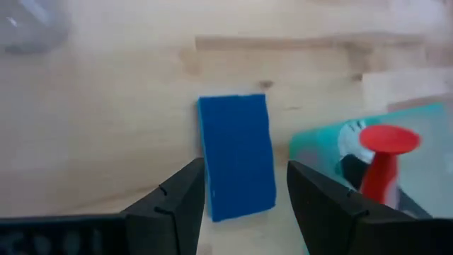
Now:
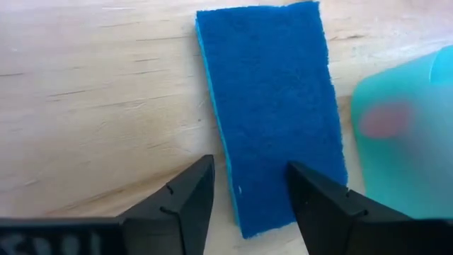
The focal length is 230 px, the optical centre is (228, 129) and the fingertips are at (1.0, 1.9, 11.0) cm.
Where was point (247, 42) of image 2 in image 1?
[226, 113]
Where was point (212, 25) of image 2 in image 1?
[208, 105]
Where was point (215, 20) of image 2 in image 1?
[209, 102]
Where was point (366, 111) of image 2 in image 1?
[297, 152]
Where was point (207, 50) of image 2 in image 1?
[204, 119]
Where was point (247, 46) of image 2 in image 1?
[226, 115]
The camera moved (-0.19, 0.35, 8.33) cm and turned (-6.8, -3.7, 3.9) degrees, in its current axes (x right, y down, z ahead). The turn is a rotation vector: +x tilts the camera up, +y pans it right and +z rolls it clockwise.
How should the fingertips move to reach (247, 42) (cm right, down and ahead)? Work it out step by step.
Match in image 1: (226, 113)
Lens distortion: small
Without the rotation = (226, 113) rotated by (6.8, 3.7, -3.9) degrees = (239, 85)
Parallax in y = 85 - 42 = 43 px
Pixels from centre = 85 - 129 = -44 px
Depth = (focal length × move down - pixels from centre × move ahead) / parallax = (230 × 0.35 - (-44) × 8.33) / 43 = (80.5 - (-366.52)) / 43 = 447.02 / 43 = 10.4 cm
Right of the camera = (x - centre x) × depth / focal length = (247 - 228) × 10.4 / 230 = 0.9 cm
Down from the camera = (y - centre y) × depth / focal length = (42 - 129) × 10.4 / 230 = -3.9 cm
From the fingertips = (right, down, depth) - fingertips = (0.9, -3.9, 10.4) - (1.0, 1.9, 11.0) = (-0.1, -5.8, -0.6) cm
Is that point where the fingertips would close? no
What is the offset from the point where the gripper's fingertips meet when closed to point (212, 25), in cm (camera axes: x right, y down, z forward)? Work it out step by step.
Match in image 1: (208, 105)
Lens distortion: small
Without the rotation = (208, 105) rotated by (6.8, 3.7, -3.9) degrees = (220, 78)
Parallax in y = 78 - 25 = 53 px
Pixels from centre = 78 - 129 = -51 px
Depth = (focal length × move down - pixels from centre × move ahead) / parallax = (230 × 0.35 - (-51) × 8.33) / 53 = (80.5 - (-424.83)) / 53 = 505.33 / 53 = 9.5 cm
Right of the camera = (x - centre x) × depth / focal length = (212 - 228) × 9.5 / 230 = -0.7 cm
Down from the camera = (y - centre y) × depth / focal length = (25 - 129) × 9.5 / 230 = -4.3 cm
From the fingertips = (right, down, depth) - fingertips = (-0.7, -4.3, 9.5) - (1.0, 1.9, 11.0) = (-1.7, -6.2, -1.5) cm
Is that point where the fingertips would close? no
